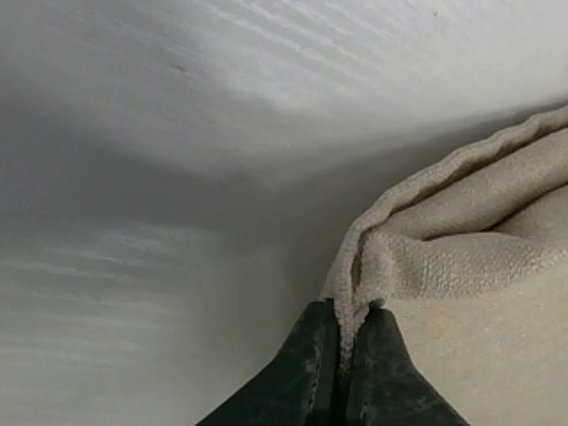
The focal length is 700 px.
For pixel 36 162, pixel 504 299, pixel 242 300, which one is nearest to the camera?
pixel 36 162

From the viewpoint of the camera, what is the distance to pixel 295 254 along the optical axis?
0.170 meters

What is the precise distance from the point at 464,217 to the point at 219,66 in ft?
0.229

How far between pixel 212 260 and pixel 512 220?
2.98 inches

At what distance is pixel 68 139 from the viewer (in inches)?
5.05

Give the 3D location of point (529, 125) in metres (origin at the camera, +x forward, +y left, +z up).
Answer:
(0.173, -0.063, 0.023)

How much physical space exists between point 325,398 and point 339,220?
0.081 meters

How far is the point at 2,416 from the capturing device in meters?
0.161

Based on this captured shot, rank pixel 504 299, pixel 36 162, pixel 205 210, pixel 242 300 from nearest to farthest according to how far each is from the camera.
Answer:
pixel 36 162, pixel 205 210, pixel 242 300, pixel 504 299

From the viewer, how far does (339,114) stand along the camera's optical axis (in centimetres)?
15.0

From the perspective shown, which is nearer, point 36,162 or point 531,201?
point 36,162

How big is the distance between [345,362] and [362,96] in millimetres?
65

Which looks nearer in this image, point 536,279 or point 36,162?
point 36,162

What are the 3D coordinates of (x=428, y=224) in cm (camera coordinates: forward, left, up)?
(16.1, -3.4, -0.3)

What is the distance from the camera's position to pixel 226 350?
18.0cm

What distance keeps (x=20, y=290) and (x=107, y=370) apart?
3.3cm

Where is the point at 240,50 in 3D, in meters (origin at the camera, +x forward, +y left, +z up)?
(0.132, 0.008, 0.030)

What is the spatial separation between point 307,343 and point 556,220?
0.086m

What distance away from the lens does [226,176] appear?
0.484 feet

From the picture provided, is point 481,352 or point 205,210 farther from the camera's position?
point 481,352

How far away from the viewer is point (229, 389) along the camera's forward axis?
0.190 metres

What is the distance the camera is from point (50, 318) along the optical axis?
0.492 feet

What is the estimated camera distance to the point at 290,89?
14.1 centimetres
